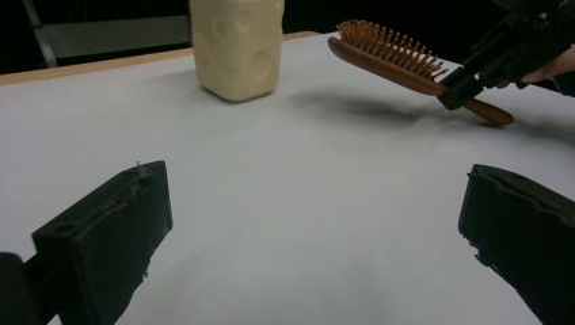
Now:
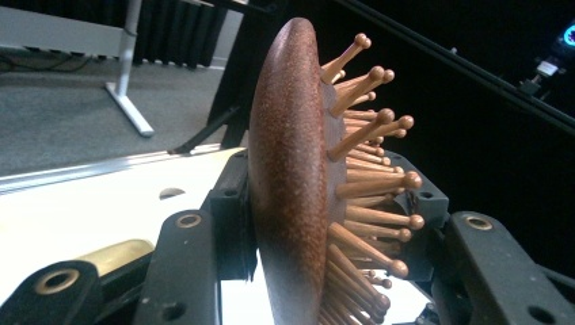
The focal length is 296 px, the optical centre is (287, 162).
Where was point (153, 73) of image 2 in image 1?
hidden
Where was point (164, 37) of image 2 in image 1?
hidden
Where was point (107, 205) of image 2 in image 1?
hidden
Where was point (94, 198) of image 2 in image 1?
hidden
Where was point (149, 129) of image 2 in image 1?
hidden
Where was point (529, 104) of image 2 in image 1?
out of view
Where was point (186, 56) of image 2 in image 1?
hidden
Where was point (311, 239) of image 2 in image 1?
moved
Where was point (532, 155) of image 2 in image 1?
out of view
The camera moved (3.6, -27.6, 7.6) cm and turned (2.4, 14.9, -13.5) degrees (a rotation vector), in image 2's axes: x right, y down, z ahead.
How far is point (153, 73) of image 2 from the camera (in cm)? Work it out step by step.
Same point in image 1: hidden, so can't triangulate
Estimated depth ≈ 205.1 cm
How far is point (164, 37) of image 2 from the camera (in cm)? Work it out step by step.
Same point in image 1: hidden, so can't triangulate
Estimated depth ≈ 207.5 cm
